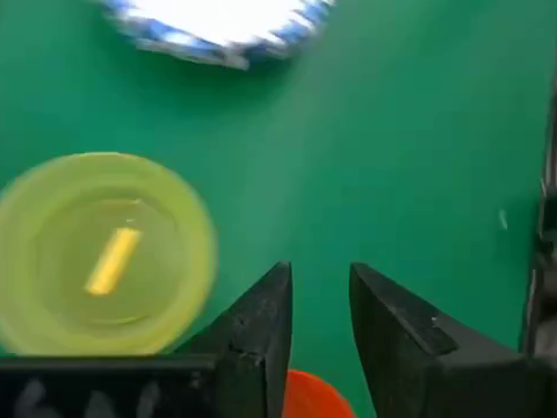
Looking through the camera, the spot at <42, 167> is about 24.6 centimeters away.
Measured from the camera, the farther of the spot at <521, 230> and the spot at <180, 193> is the spot at <521, 230>.
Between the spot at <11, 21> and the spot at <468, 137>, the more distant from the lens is the spot at <468, 137>.
